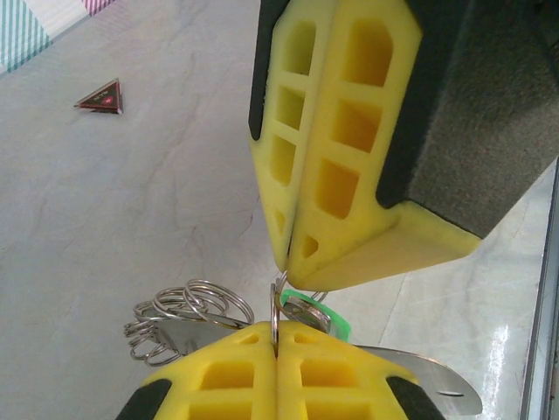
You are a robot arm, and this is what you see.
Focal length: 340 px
If I'm looking through this camera, how far away is the spot at (117, 59), in cm?
50.3
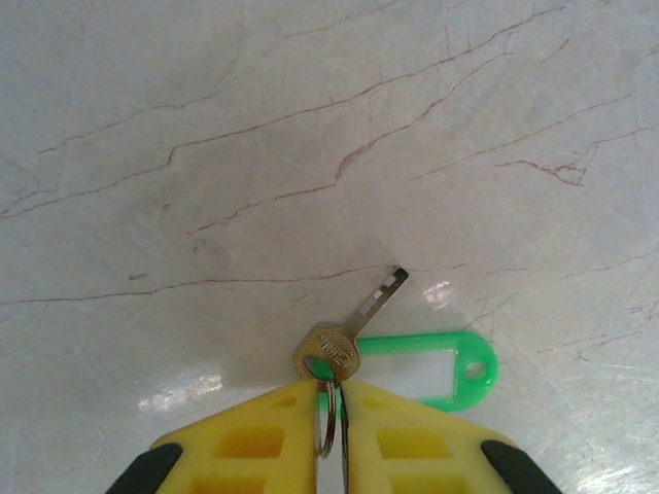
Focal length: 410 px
If I'm looking through this camera, how far away is the spot at (404, 246), in cm?
9.4
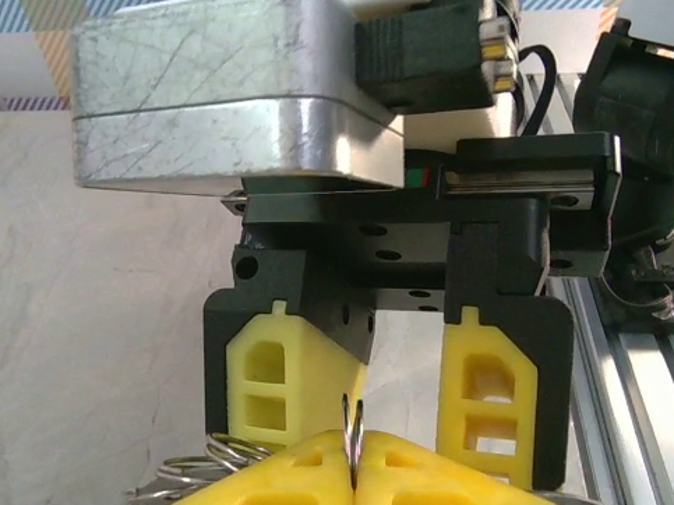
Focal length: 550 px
If I'm looking through this camera, how far away is the spot at (417, 170), in cm?
12.3
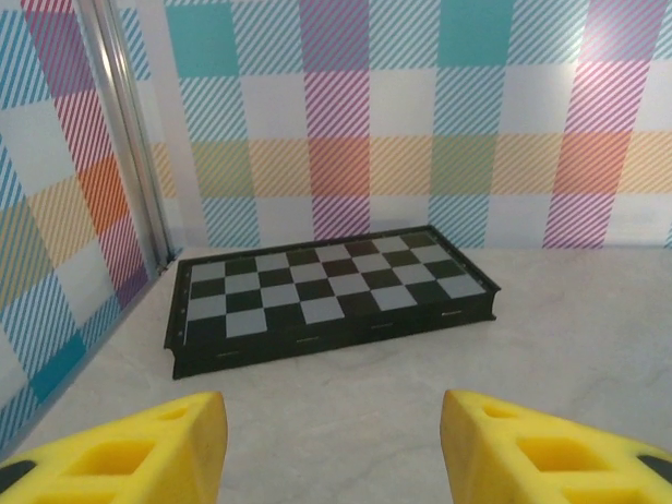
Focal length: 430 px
If I'm looking through this camera, how far away is the spot at (520, 427), in cm?
7.3
